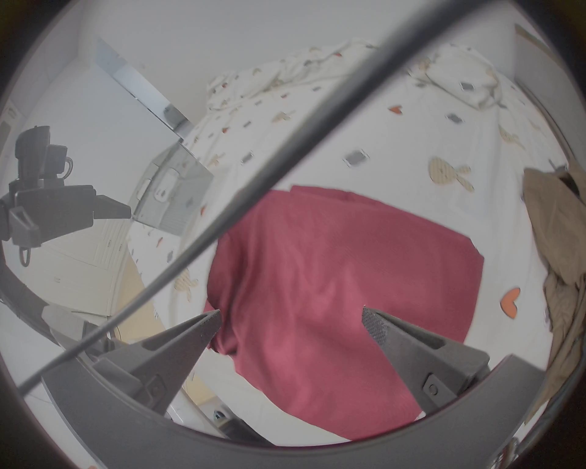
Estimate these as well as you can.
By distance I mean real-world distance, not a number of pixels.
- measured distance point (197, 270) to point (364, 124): 49.2cm
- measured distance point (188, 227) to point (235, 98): 80.2cm
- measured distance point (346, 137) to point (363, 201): 15.7cm
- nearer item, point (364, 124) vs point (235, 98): Point (364, 124)
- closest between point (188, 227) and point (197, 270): Point (197, 270)
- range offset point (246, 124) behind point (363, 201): 26.8cm
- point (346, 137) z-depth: 27.6cm
